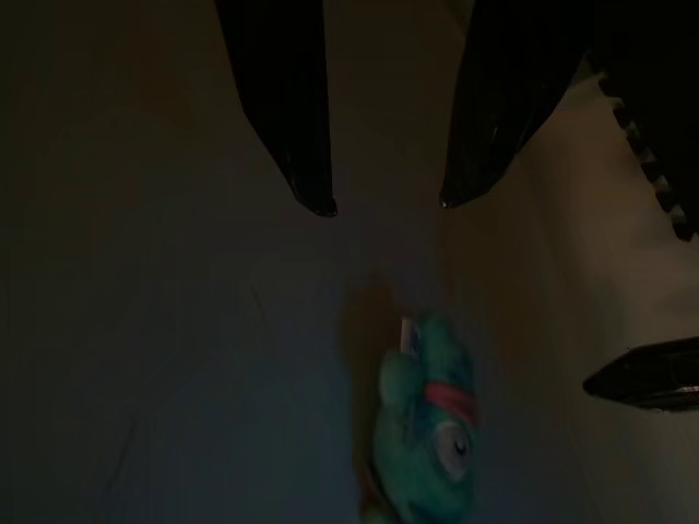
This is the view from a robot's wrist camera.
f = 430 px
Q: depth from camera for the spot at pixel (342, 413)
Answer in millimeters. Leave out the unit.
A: 192
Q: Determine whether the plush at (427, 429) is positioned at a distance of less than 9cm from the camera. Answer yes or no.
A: No.
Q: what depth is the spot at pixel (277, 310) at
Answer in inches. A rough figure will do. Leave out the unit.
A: 7
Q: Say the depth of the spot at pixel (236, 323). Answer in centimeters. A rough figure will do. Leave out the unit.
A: 17
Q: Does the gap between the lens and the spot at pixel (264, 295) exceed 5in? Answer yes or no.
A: Yes.
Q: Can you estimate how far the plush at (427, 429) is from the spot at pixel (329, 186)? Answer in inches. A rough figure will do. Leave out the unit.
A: 5
